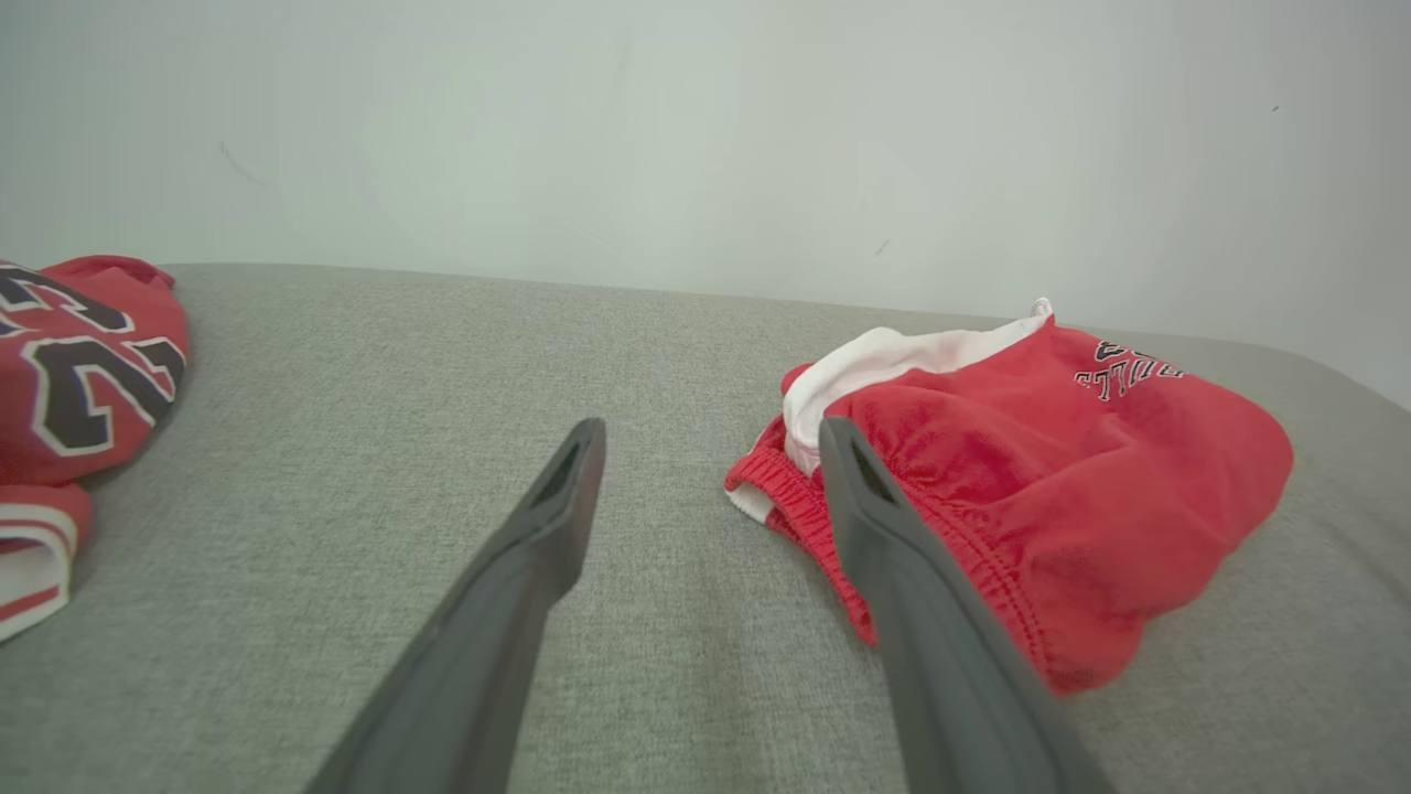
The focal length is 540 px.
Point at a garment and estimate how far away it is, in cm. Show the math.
Location: (1089, 470)
Edges: (783, 385), (1200, 591)
Size in pixels = √((1200 − 783)² + (591 − 385)²) = 465 px
Physical size ≈ 13.3 cm
Distance = focal length × physical size ÷ size in pixels = 540 × 13.3 ÷ 465 = 15.4 cm
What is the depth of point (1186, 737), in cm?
14.0
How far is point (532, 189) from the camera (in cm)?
44.7
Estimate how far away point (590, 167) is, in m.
0.443
